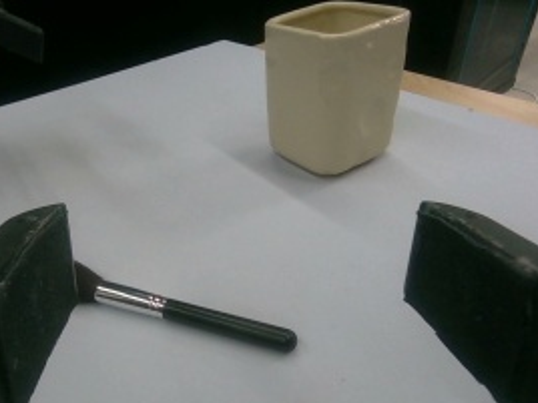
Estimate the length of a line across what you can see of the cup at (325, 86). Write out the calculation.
Physical size: about 9.6 cm
Endpoints: (267, 80), (397, 95)
Size in the image = sqrt((397 - 267)^2 + (95 - 80)^2) = 131 px
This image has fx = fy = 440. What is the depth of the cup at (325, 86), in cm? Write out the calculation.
Depth = focal length * physical size / size in the image = 440 * 9.6 / 131 = 32.2 cm
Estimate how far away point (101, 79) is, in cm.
59.8
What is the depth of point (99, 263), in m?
0.29
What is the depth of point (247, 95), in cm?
49.9
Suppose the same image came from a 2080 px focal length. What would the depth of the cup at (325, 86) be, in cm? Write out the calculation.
Depth = focal length * physical size / size in the image = 2080 * 9.6 / 131 = 152.4 cm
